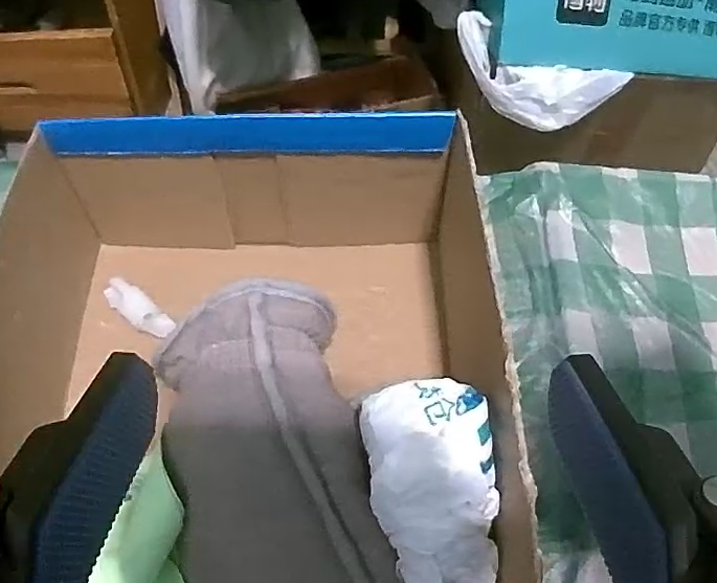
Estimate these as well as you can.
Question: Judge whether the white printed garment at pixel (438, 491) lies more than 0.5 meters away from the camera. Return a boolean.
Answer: false

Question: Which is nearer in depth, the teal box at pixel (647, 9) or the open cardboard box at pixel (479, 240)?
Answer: the open cardboard box

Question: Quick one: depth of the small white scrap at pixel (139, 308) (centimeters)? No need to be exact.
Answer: 36 centimeters

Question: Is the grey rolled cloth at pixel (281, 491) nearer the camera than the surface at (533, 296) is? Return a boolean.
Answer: true

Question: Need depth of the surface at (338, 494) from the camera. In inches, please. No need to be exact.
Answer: 10 inches

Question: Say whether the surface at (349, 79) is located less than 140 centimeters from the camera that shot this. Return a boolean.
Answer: true

